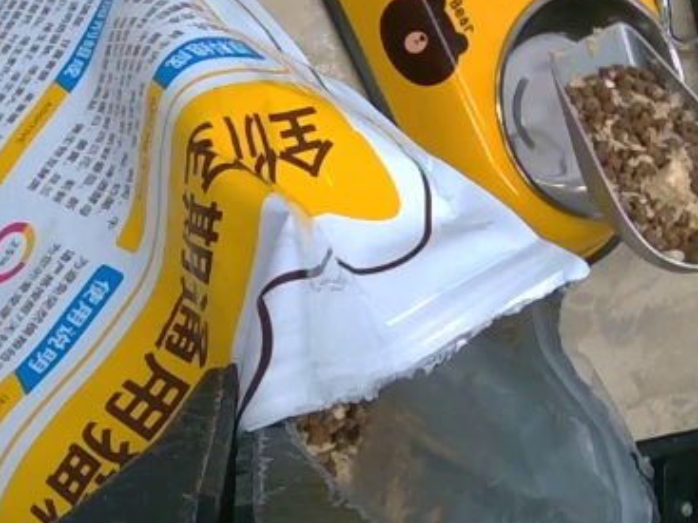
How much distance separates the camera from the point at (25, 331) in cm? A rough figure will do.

19

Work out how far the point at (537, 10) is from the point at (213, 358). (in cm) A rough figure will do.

39

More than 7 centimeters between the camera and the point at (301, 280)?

Yes

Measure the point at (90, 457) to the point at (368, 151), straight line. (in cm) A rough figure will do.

9

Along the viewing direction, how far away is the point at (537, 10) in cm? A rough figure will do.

48

